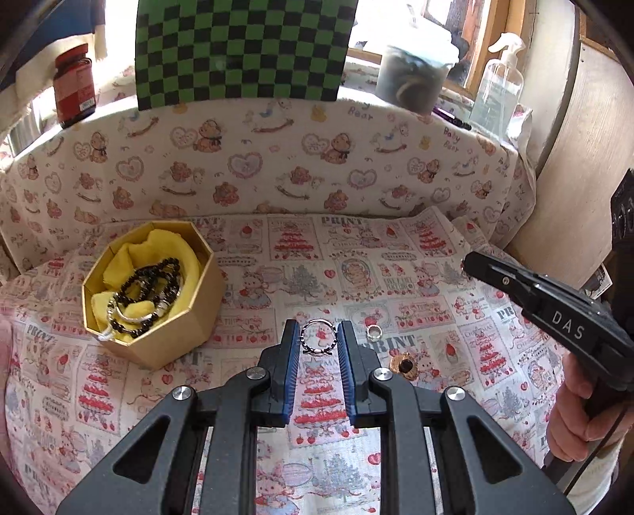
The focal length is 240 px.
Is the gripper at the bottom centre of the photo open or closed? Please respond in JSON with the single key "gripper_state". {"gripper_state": "open"}
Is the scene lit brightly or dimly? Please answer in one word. Brightly
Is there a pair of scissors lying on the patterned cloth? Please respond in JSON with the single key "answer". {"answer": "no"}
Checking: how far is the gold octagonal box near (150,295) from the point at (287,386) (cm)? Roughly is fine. 16cm
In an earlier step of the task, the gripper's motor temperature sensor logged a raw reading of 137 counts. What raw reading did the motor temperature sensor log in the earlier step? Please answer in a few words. 137 counts
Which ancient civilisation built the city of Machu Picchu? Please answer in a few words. The Inca civilisation
